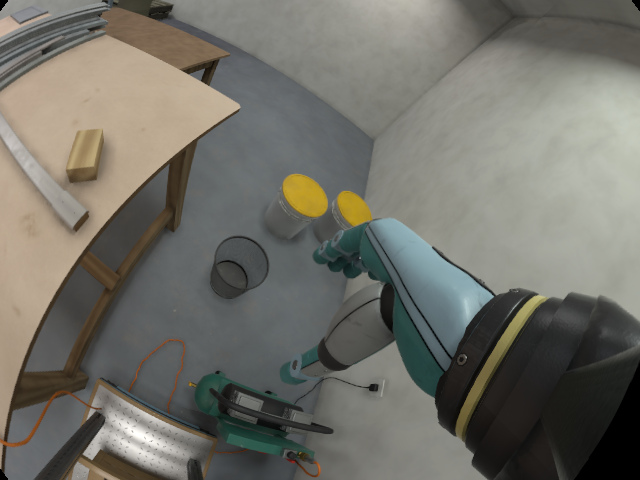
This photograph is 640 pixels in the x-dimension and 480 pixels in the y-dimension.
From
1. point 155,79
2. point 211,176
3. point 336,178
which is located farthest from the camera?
point 336,178

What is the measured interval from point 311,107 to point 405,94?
1290 mm

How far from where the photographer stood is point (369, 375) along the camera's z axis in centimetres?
99.3

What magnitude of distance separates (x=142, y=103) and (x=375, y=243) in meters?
0.753

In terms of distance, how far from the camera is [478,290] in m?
0.070

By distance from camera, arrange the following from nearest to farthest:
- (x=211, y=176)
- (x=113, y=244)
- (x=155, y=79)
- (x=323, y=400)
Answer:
(x=155, y=79), (x=113, y=244), (x=323, y=400), (x=211, y=176)

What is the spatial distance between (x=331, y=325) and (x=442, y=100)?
2716 mm

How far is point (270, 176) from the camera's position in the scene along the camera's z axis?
68.87 inches

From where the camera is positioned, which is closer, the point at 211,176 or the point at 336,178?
the point at 211,176

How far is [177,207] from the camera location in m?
0.971

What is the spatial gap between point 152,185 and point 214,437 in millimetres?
1378

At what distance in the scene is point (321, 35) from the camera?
7.466 feet

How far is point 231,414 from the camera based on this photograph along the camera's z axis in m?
0.556

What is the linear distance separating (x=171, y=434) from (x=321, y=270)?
132.9cm

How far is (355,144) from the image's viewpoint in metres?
2.844

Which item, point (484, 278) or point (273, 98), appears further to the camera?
point (273, 98)

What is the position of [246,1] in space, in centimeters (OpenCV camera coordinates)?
(-101.4, -329.0, 196.1)

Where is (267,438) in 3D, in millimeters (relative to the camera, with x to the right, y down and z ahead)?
(-175, 663, 582)

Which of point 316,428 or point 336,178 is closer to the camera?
point 316,428

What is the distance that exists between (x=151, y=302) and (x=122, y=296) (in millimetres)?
159

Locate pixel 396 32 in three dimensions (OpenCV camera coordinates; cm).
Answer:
(94.5, -256.2, 202.3)

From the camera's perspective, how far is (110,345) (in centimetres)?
70.6

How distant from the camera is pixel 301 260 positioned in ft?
5.142
